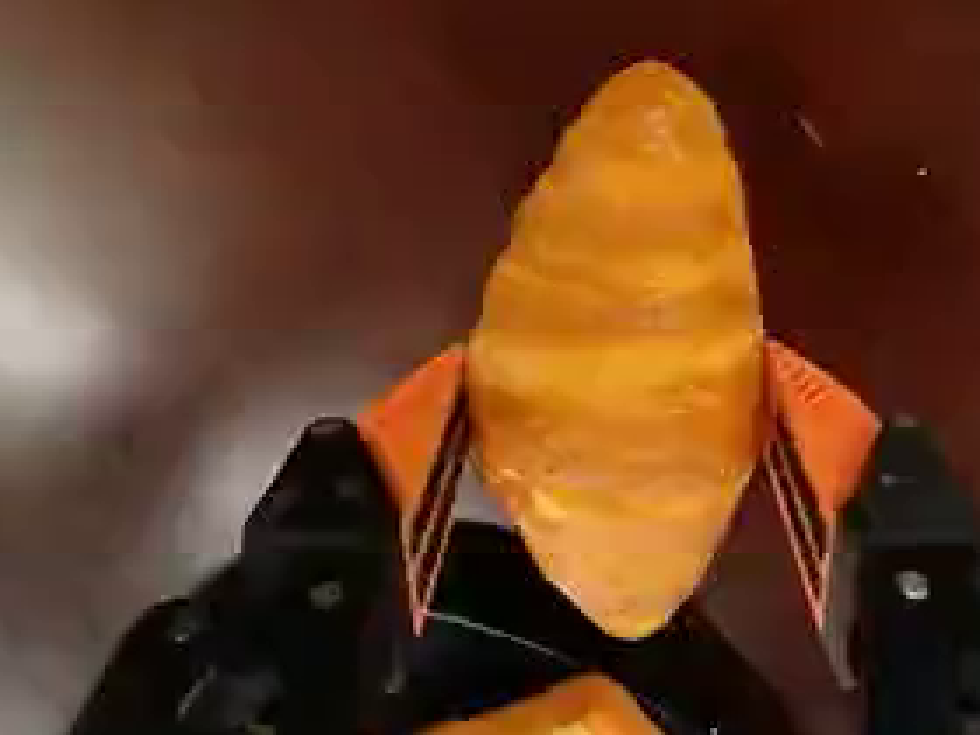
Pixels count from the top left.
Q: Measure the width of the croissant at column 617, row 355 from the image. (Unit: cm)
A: ~6.1 cm
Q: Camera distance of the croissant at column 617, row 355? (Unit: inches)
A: ~6.5 in
